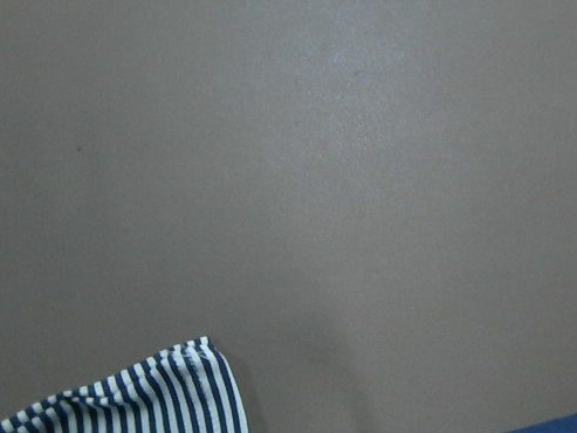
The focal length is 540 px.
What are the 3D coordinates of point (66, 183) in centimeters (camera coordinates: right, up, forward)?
(-11.1, 1.7, 28.0)

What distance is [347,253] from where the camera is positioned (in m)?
0.269

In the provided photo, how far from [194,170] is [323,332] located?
0.347 feet

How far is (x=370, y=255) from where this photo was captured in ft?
0.883

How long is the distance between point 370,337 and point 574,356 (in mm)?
100

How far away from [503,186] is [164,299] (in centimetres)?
18.3

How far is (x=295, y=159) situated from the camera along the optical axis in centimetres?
28.5

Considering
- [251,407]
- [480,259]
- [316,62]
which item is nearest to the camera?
[251,407]

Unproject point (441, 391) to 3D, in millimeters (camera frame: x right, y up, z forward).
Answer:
(72, -83, 249)

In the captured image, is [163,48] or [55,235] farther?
[163,48]

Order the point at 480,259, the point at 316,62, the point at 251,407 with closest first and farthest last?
1. the point at 251,407
2. the point at 480,259
3. the point at 316,62

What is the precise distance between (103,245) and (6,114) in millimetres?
90

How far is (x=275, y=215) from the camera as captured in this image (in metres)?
0.275

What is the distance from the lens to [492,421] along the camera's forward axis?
245 mm

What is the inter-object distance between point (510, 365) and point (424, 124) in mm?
132

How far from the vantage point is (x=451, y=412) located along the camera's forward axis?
24.6cm

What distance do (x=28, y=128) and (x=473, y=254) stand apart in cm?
23.7

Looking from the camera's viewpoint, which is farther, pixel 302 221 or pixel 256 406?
pixel 302 221

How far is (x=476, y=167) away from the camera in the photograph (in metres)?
0.283

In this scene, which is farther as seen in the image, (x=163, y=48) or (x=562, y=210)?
(x=163, y=48)

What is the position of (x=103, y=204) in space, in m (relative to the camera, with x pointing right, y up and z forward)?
(-0.092, 0.006, 0.276)

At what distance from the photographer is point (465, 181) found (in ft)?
0.922

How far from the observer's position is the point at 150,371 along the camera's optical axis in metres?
0.245
